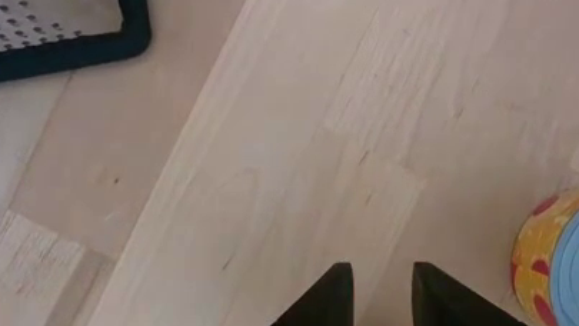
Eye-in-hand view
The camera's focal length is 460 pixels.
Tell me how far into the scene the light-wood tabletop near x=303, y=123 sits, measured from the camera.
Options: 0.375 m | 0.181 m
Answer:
0.181 m
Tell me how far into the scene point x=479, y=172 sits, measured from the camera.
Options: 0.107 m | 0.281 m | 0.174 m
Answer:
0.174 m
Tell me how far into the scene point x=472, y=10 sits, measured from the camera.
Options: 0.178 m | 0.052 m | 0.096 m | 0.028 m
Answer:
0.178 m
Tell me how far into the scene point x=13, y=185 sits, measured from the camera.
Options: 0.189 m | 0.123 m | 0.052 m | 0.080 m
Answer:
0.189 m
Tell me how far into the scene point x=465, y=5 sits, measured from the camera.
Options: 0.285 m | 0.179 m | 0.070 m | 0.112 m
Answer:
0.179 m
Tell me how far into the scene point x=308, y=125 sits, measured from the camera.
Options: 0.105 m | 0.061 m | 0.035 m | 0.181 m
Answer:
0.181 m
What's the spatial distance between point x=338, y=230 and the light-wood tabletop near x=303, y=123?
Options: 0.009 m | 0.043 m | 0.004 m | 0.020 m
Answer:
0.043 m
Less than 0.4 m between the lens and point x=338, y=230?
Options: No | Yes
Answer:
Yes
